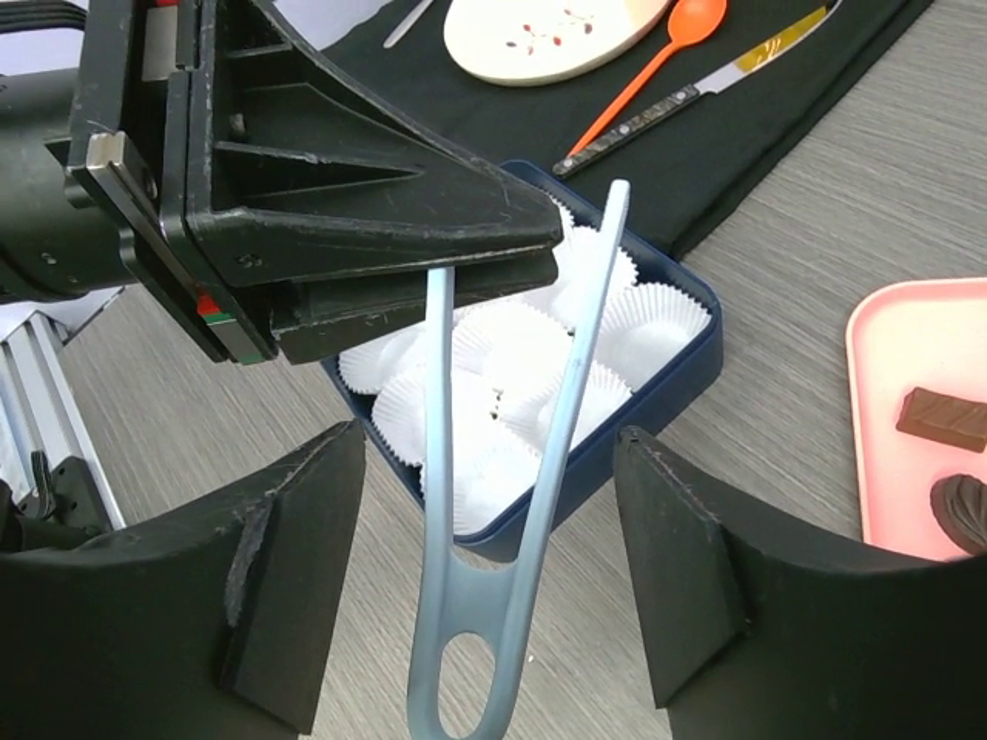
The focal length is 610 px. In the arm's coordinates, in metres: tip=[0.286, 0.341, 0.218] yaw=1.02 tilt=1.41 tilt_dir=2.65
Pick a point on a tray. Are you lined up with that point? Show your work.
Tray: at (913, 332)
Going straight down, the gripper lands at: (484, 441)
Offset right in the picture ≈ 0.165 m
Offset up in the picture ≈ 0.113 m
Picture right, in the arm's axes = (cos(yaw), sin(yaw)) = (cos(1.02), sin(1.02)) = (0.523, 0.852)
Picture up, in the arm's axes = (-sin(yaw), cos(yaw)) = (-0.852, 0.523)
Move = offset right × picture right + offset up × picture up = 0.165 × (0.523, 0.852) + 0.113 × (-0.852, 0.523) = (-0.010, 0.200) m
Goal = tip + move = (0.286, 0.341) + (-0.010, 0.200) = (0.276, 0.541) m
Length of the move = √((-0.010)² + 0.200²) = 0.200 m
Lined up (within 0.02 m)? 0.200 ≥ 0.02, so no
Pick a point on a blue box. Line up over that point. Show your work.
Blue box: at (690, 373)
Going straight down, the gripper lands at: (484, 441)
Offset right in the picture ≈ 0.052 m
Offset up in the picture ≈ 0.091 m
Picture right, in the arm's axes = (cos(yaw), sin(yaw)) = (cos(1.02), sin(1.02)) = (0.523, 0.852)
Picture up, in the arm's axes = (-sin(yaw), cos(yaw)) = (-0.852, 0.523)
Move = offset right × picture right + offset up × picture up = 0.052 × (0.523, 0.852) + 0.091 × (-0.852, 0.523) = (-0.050, 0.092) m
Goal = tip + move = (0.286, 0.341) + (-0.050, 0.092) = (0.236, 0.433) m
Length of the move = √((-0.050)² + 0.092²) = 0.105 m
Lined up already (within 0.02 m)? 0.105 ≥ 0.02, so no
